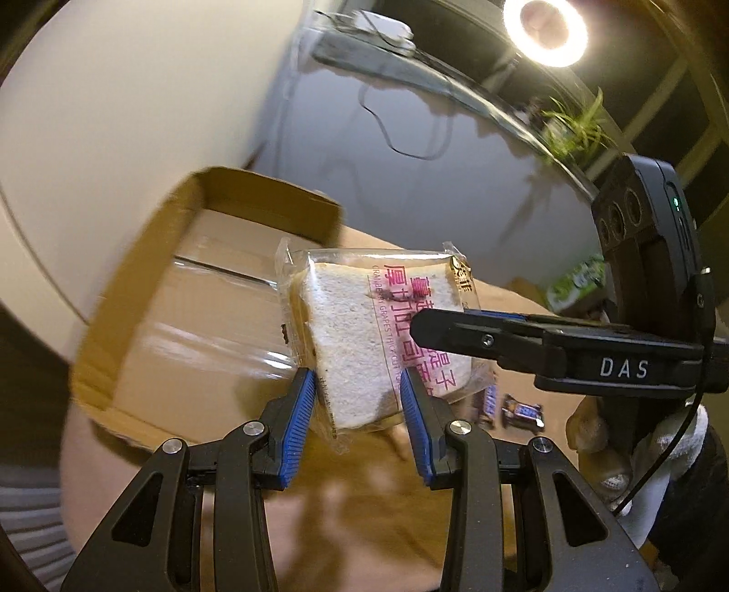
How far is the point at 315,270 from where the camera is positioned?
122 millimetres

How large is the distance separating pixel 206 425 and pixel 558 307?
112.0 cm

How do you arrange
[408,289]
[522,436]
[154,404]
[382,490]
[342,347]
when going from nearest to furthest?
[342,347] → [408,289] → [154,404] → [382,490] → [522,436]

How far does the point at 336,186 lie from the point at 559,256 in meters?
0.803

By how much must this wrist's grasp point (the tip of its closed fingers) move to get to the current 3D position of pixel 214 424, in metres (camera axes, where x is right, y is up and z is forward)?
(-0.109, -0.059, 0.045)

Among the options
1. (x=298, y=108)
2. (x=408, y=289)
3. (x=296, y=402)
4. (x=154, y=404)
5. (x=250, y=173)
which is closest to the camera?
(x=296, y=402)

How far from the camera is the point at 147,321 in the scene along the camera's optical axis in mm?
189

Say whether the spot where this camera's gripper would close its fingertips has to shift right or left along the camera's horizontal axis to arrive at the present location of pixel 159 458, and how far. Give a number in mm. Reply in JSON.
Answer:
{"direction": "left", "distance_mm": 54}

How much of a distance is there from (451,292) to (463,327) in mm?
52

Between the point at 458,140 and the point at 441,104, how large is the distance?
0.105 metres

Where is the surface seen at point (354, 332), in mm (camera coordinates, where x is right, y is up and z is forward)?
(-2, -14, 118)

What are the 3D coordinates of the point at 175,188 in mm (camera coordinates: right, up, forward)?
(-174, 106, 205)

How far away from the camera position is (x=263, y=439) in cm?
7.0

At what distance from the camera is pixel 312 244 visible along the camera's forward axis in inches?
11.87

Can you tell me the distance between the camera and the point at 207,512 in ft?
0.450

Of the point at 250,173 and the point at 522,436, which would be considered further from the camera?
the point at 522,436

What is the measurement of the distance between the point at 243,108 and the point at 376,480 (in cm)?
55.9

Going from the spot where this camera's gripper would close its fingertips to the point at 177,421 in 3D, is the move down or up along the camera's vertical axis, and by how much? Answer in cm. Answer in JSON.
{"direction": "down", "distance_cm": 5.6}

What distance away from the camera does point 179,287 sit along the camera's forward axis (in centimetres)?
21.6

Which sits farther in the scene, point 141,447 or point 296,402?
point 141,447

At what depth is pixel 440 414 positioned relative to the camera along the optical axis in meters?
0.085

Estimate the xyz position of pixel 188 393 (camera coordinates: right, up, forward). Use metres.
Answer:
(-0.132, -0.072, 0.178)

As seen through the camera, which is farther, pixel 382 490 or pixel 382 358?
pixel 382 490

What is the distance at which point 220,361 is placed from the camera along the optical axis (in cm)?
20.2

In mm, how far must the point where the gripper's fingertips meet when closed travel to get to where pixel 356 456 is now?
122

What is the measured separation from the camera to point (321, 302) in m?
0.117

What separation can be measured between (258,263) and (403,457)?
0.750ft
